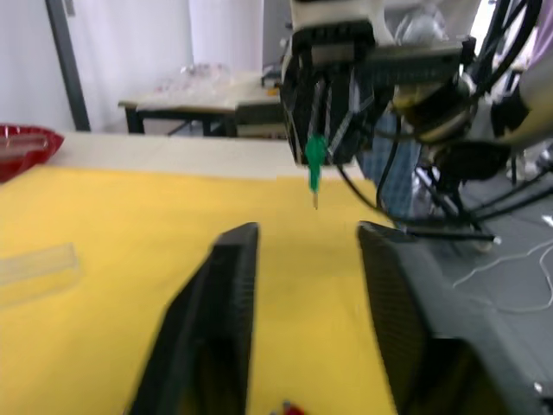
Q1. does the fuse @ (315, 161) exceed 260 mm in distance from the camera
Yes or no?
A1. No

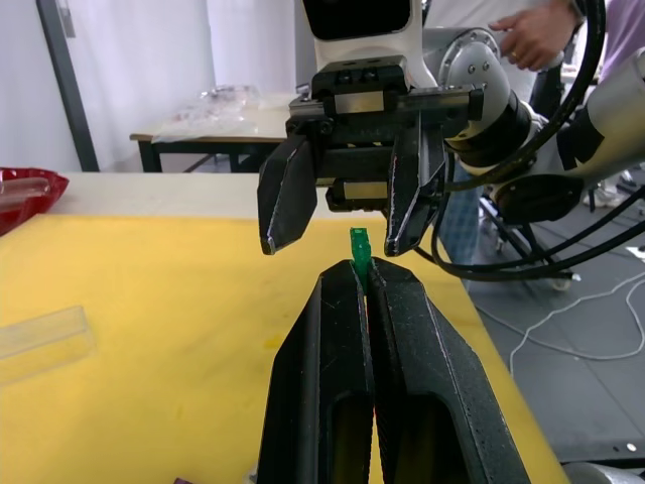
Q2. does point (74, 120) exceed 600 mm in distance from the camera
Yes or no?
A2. Yes

